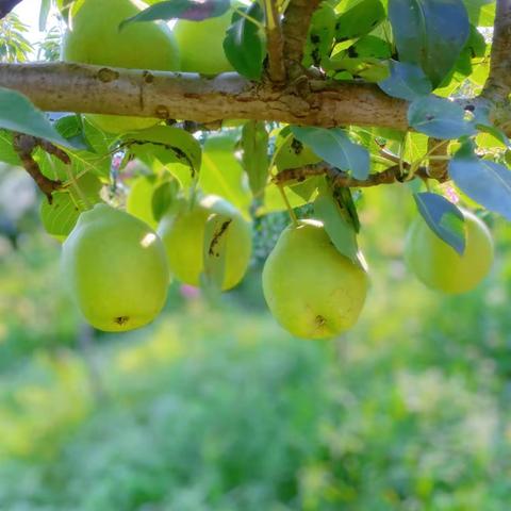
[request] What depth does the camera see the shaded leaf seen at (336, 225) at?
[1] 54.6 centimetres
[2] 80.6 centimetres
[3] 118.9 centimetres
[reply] [2]
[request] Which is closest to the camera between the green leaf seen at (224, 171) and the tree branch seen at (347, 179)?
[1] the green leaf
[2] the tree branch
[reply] [2]
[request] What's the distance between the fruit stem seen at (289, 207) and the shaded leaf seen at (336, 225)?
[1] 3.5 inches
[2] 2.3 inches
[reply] [2]
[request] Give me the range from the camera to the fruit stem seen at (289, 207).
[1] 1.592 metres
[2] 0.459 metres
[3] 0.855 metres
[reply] [3]
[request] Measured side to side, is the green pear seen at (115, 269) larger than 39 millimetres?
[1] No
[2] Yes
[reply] [2]
